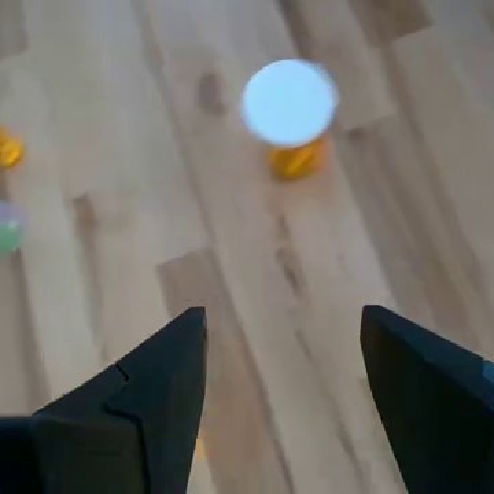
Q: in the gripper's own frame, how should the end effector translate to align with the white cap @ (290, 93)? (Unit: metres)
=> 0.011 m right and 0.050 m up.
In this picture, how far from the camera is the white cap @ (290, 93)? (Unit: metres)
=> Approximately 0.221 m.
